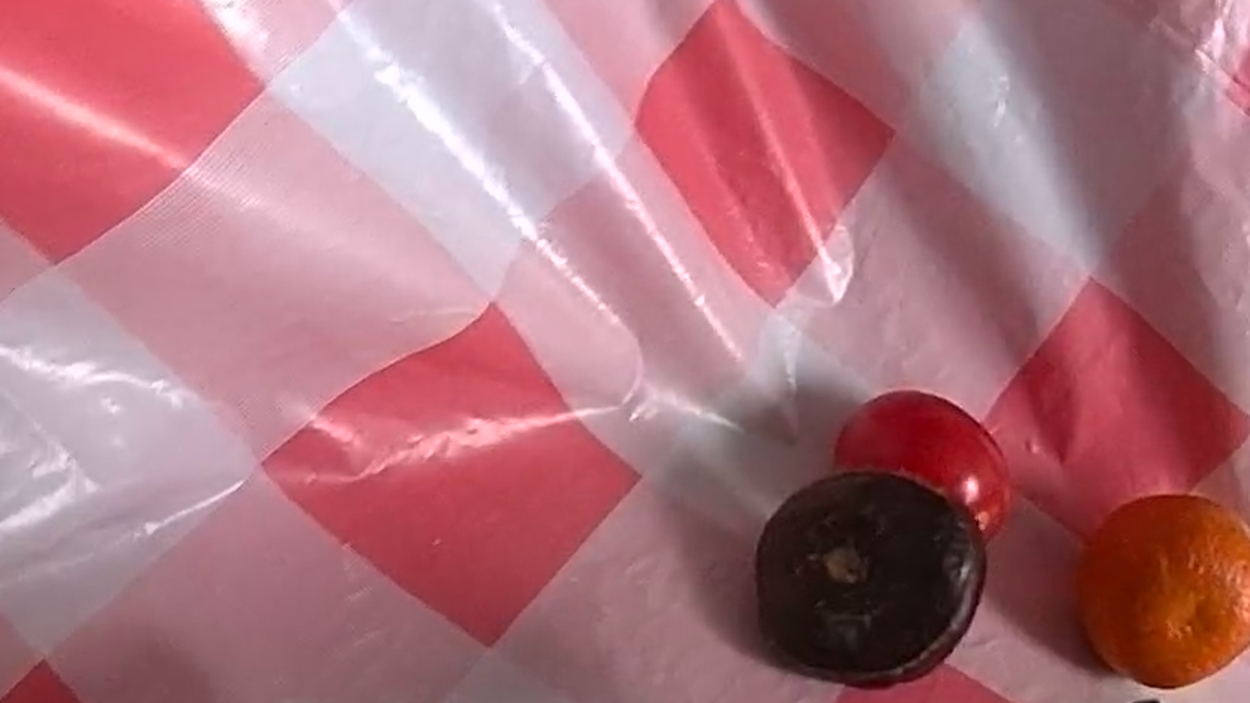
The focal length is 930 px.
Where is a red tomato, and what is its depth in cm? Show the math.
Location: (924, 436)
Edges: (853, 416), (1011, 489)
Size in pixels = √((1011 - 853)² + (489 - 416)²) = 174 px
Real size ≈ 3.7 cm
Distance from the camera = focal length × real size / size in pixels = 930 × 3.7 / 174 = 19.8 cm
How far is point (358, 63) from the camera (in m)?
0.139
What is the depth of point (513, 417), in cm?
18.0
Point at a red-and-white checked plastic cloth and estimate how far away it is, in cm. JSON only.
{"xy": [249, 125], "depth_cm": 12.6}
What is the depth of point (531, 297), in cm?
17.5
